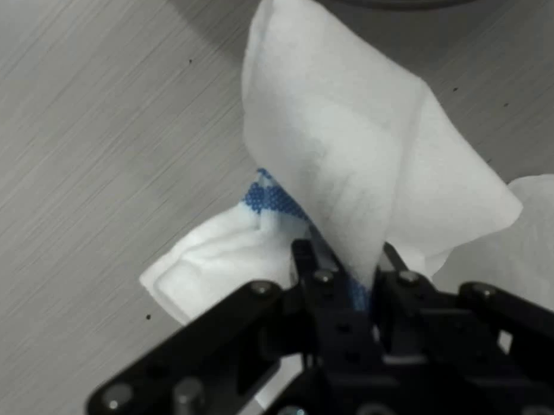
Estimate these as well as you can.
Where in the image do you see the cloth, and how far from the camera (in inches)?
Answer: column 323, row 119, 5.7 inches
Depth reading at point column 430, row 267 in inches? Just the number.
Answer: 7.4
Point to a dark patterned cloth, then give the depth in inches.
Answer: No dark patterned cloth in view.
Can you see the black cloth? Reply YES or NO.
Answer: NO.
